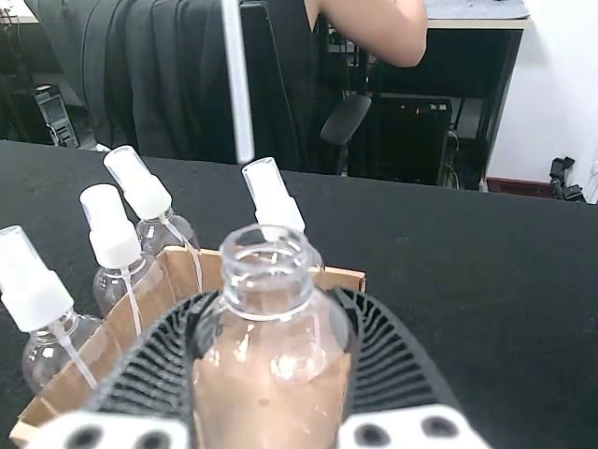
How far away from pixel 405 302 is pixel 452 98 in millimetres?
1400

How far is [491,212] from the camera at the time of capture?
1.242 ft

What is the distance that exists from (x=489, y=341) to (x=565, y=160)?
1.482 meters

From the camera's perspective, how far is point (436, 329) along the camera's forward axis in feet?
0.948

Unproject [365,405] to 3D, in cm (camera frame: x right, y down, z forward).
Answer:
(1.3, 3.4, 7.9)

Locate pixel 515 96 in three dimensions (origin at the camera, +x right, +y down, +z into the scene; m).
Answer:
(0.800, -0.450, 1.539)

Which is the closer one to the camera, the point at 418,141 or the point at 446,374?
the point at 446,374

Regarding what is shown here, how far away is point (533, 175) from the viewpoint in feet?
5.335

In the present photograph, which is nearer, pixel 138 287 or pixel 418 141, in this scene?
pixel 138 287

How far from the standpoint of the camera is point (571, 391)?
0.249 metres

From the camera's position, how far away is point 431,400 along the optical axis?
7.8 centimetres

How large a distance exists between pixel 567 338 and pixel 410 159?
1.389 meters

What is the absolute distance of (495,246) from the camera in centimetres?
34.6

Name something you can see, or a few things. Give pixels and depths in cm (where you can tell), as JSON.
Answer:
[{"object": "open-necked bottle", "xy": [268, 282], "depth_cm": 9.6}, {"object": "box", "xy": [192, 282]}]

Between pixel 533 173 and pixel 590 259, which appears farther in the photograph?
pixel 533 173

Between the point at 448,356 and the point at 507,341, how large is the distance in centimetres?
4.2

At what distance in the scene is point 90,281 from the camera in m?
0.350

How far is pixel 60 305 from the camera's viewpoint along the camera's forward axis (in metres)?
0.188
